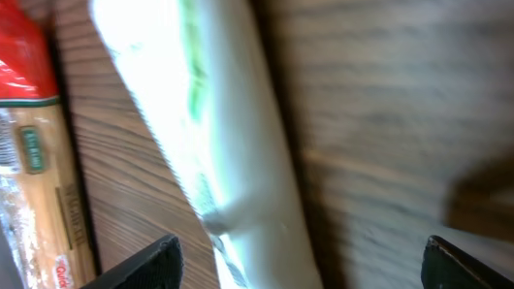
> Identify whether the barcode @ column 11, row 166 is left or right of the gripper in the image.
Left
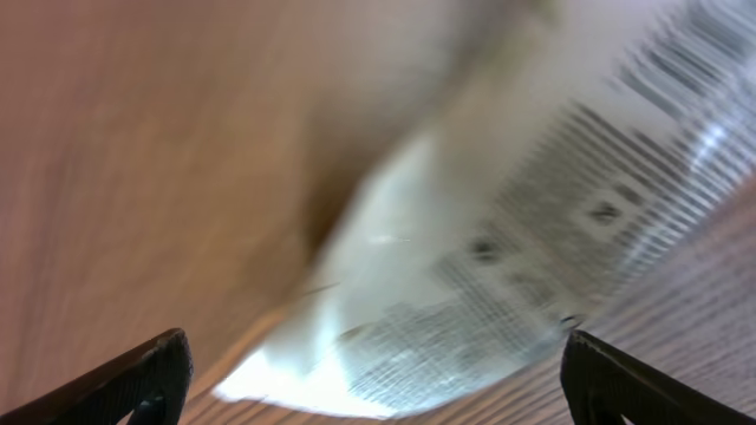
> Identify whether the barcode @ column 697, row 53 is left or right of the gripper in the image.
Right
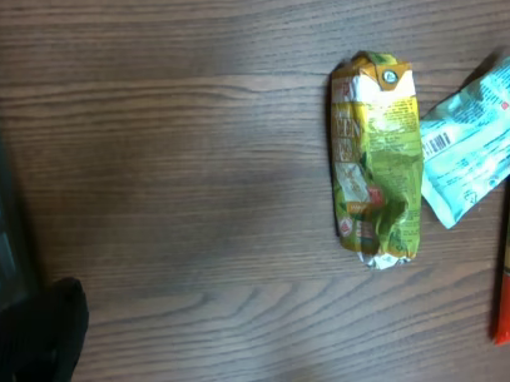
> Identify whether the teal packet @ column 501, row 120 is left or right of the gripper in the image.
Right
